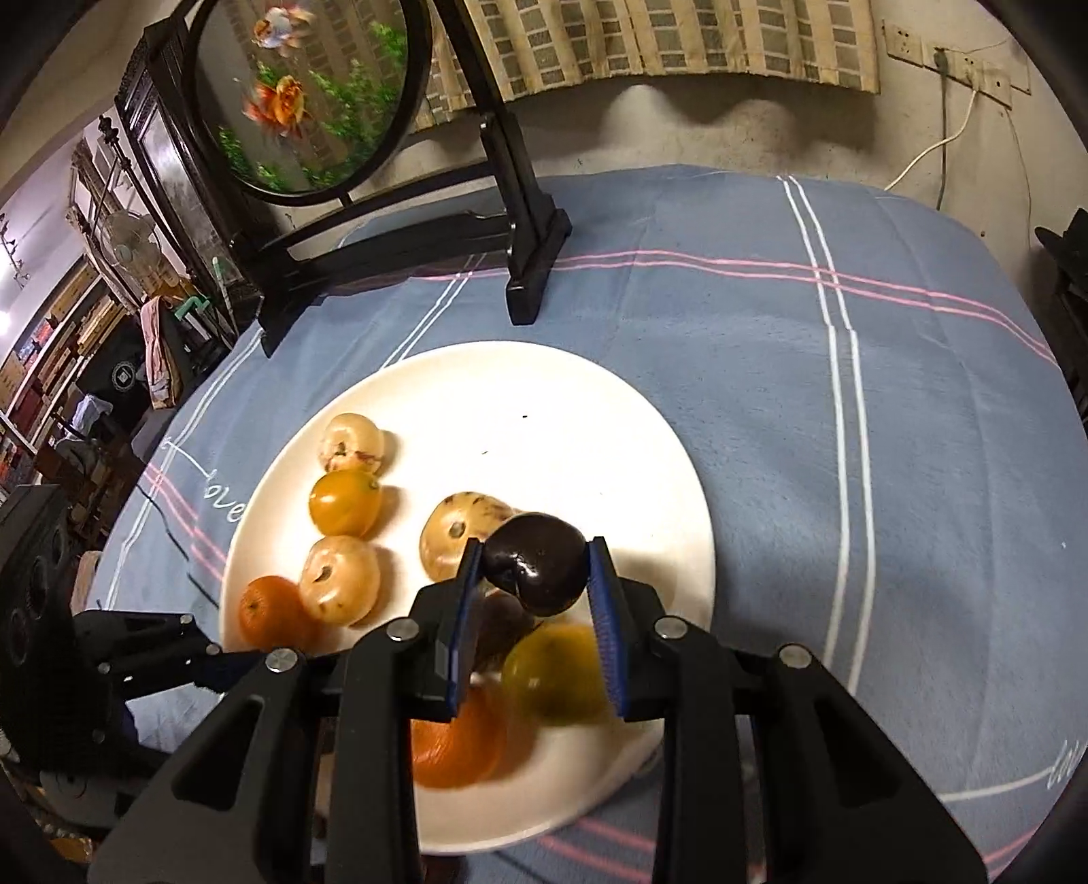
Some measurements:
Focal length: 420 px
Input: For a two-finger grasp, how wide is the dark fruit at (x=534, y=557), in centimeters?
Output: Width-wise, the dark fruit at (x=534, y=557) comes in at 3 cm.
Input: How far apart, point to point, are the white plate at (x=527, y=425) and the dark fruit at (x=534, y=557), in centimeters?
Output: The distance from the white plate at (x=527, y=425) to the dark fruit at (x=534, y=557) is 12 cm.
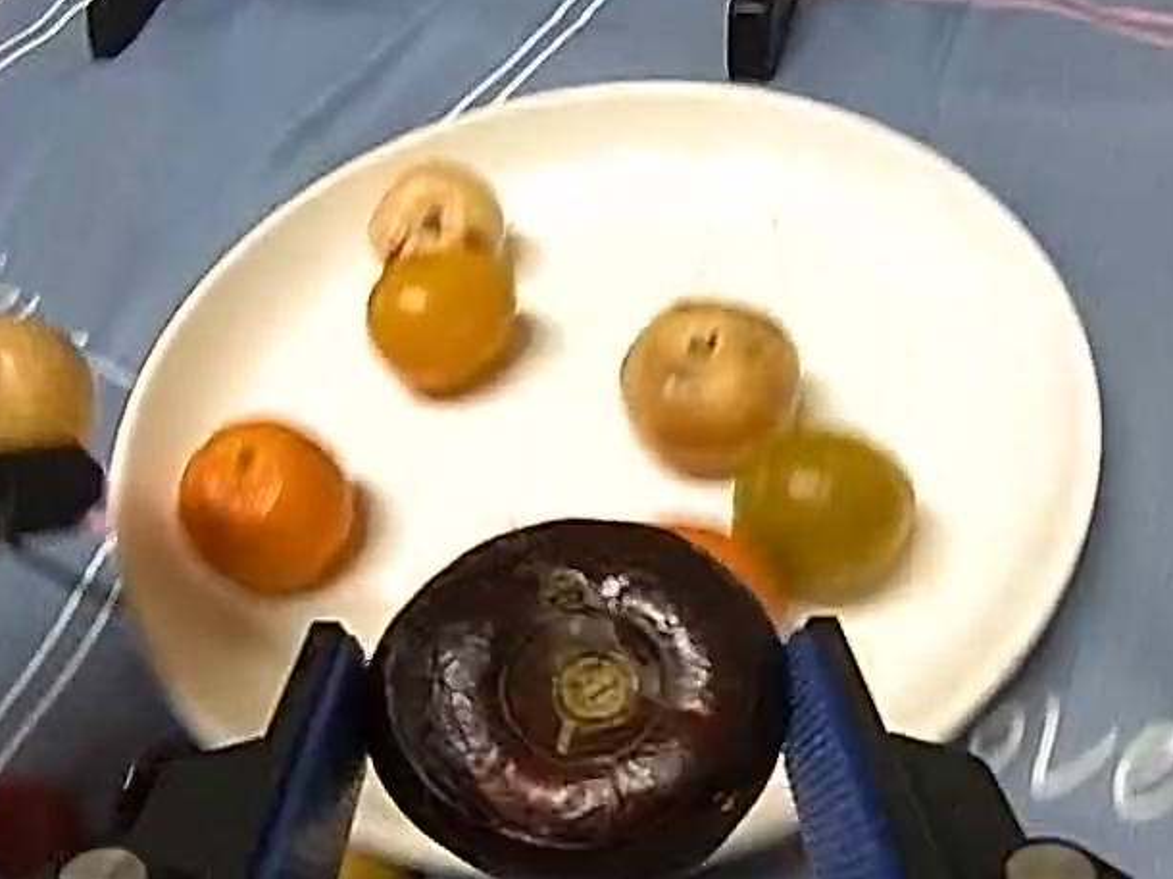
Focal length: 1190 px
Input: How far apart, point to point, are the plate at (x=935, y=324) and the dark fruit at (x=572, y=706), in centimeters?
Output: The distance from the plate at (x=935, y=324) to the dark fruit at (x=572, y=706) is 23 cm.
